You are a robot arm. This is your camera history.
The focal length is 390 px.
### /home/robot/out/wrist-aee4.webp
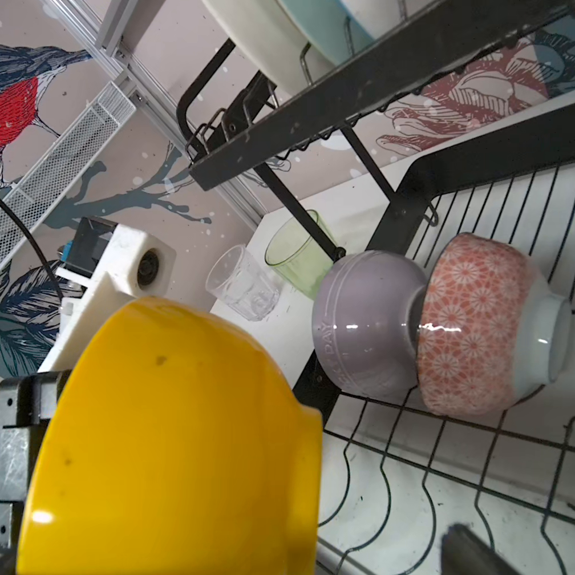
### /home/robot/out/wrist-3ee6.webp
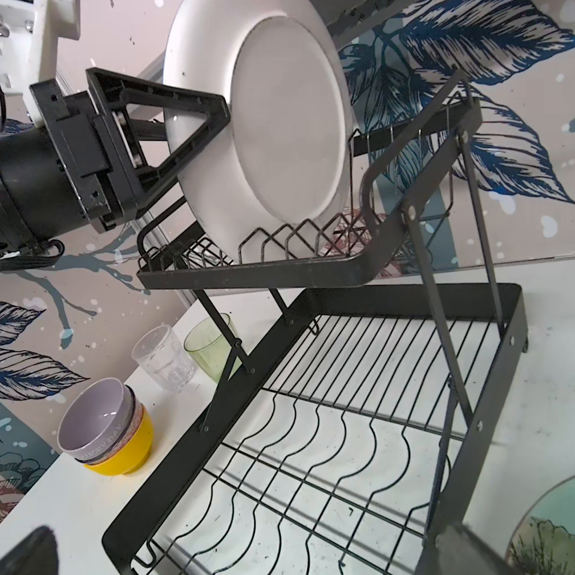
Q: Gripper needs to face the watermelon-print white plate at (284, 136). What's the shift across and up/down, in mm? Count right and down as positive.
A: 29, -75
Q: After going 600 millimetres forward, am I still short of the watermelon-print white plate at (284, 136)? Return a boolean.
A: False
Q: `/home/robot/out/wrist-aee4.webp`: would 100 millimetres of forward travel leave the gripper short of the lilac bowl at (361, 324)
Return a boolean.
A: True
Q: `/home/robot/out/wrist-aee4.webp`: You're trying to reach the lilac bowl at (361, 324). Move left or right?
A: right
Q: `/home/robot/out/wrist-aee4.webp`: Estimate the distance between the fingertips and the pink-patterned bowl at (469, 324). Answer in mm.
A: 173
